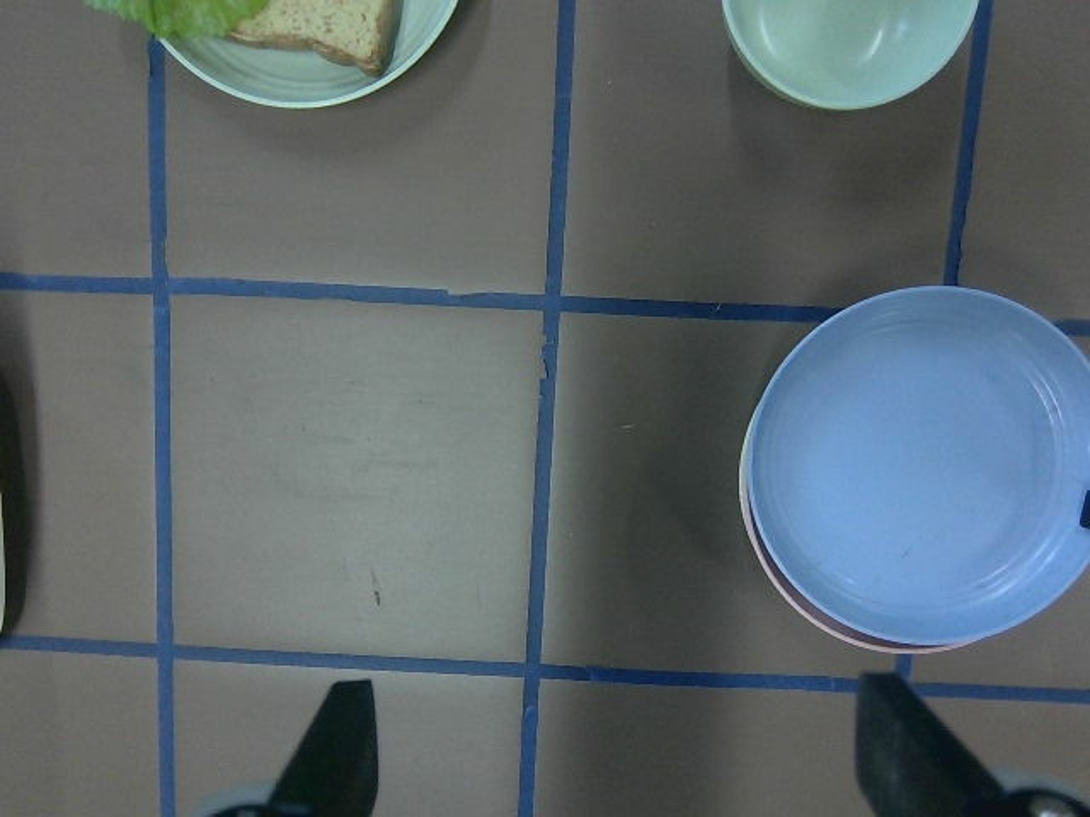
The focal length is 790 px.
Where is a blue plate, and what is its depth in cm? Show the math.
Location: (917, 463)
Edges: (917, 288), (917, 644)
Size in the image = 644 - 288 = 356 px
True size: about 21.2 cm
Distance from the camera = focal length * true size / size in the image = 790 * 21.2 / 356 = 47.0 cm
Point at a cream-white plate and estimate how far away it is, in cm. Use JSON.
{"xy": [275, 77], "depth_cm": 46.2}
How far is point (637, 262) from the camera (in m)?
0.484
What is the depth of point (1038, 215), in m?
0.478
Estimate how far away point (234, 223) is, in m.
0.484
